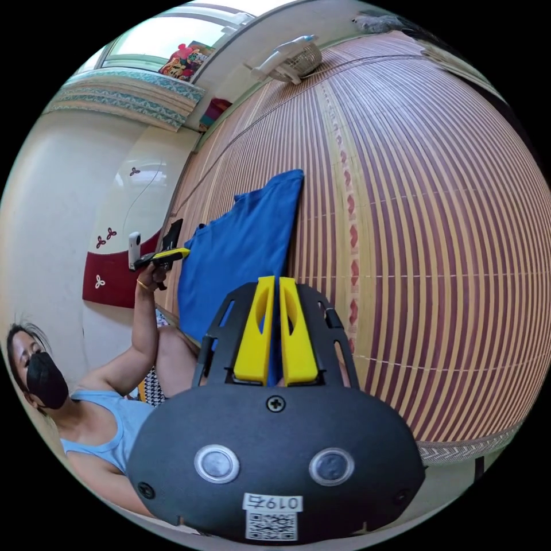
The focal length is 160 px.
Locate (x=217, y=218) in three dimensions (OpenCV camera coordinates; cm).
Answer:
(-19.0, -20.2, 49.4)

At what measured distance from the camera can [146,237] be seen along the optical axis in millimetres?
1291

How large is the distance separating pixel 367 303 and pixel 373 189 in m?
0.16

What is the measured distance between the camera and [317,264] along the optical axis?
24.4cm

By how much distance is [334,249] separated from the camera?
8.81 inches

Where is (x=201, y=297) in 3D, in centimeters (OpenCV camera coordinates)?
(-25.4, 6.2, 52.3)

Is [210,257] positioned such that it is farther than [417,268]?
Yes

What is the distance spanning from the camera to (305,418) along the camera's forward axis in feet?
0.14

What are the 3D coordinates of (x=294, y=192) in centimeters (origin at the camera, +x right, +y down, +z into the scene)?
(3.6, -16.2, 27.3)

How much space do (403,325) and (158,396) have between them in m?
1.44

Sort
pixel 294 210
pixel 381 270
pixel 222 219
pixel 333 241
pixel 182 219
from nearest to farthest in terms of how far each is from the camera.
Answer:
pixel 381 270 < pixel 333 241 < pixel 294 210 < pixel 222 219 < pixel 182 219

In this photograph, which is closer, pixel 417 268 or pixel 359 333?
pixel 417 268

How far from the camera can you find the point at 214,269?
467mm

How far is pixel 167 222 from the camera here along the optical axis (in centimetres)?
142.0

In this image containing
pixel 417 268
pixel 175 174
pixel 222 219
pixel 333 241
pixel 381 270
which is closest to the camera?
pixel 417 268

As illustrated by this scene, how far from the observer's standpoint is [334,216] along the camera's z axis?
0.749 ft

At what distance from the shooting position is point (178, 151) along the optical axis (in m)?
1.43

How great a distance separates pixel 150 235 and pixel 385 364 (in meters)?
1.92

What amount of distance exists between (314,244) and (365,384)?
0.22 meters

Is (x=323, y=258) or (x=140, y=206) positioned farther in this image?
(x=140, y=206)

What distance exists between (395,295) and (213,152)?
1.36 meters

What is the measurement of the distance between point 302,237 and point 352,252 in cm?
9.6

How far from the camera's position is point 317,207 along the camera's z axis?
254 mm
